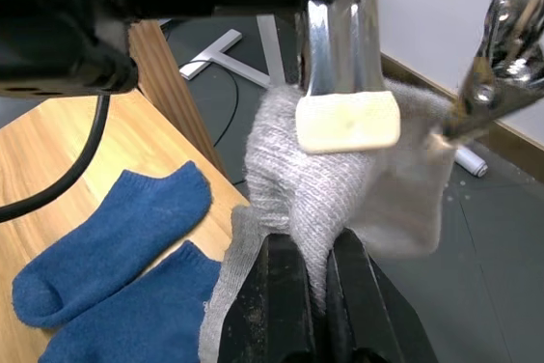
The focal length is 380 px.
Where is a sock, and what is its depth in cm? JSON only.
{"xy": [145, 212], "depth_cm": 33.1}
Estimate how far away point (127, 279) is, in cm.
30.1
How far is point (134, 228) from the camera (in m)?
0.325
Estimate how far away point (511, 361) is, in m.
0.779
